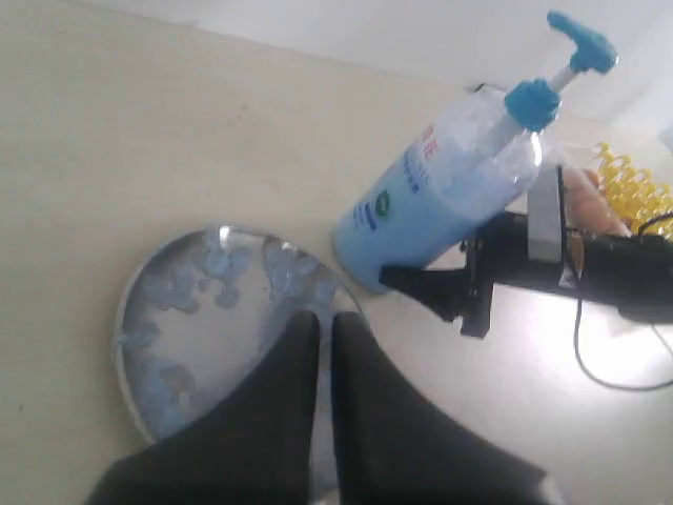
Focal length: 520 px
Can you tell me which is farther away, the surface at <323, 217> or the surface at <35, 460>?
surface at <323, 217>

Please tell me the depth of the surface at <319, 202> as seen from the camera. Measure in cm. Leave out the unit.
52.5

What is the depth value of the surface at <635, 384>? Measure in cm. Leave out the unit.
62.7

Estimate the camera's range to the surface at <339, 116>. Measure in cm. Leave out the unit.
66.3

